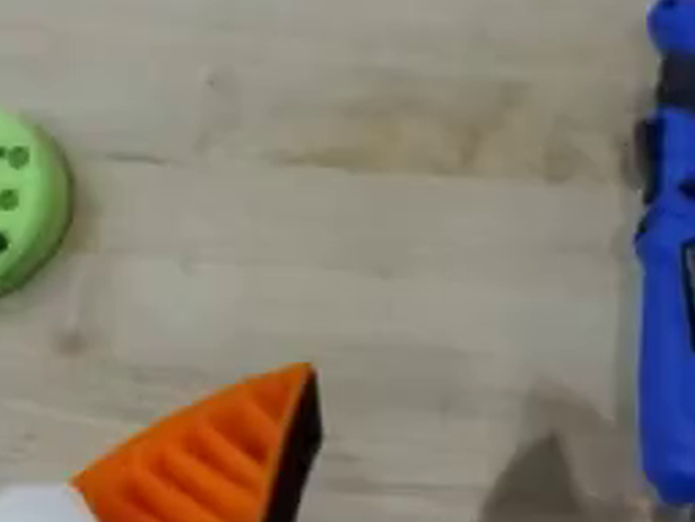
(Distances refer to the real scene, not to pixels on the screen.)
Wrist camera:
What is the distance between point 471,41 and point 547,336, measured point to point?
5.4 inches

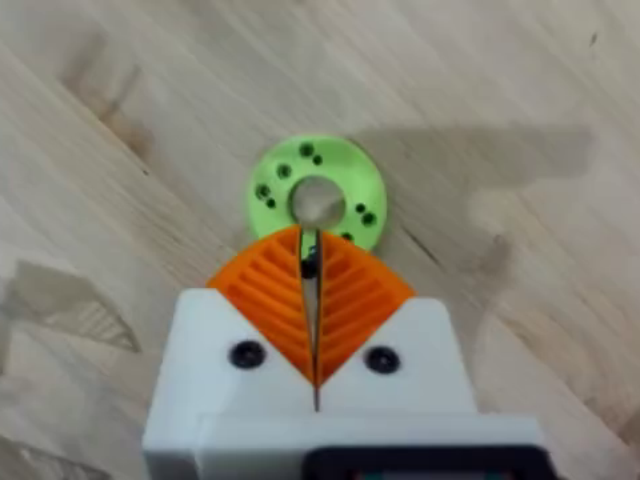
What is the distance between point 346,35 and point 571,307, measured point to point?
9.1 inches

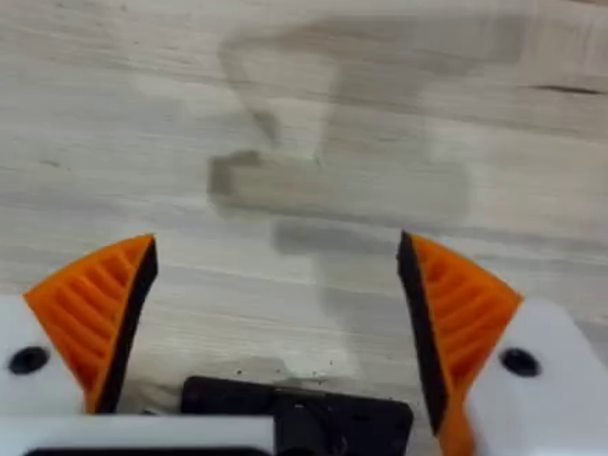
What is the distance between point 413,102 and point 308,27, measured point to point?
3.8 inches

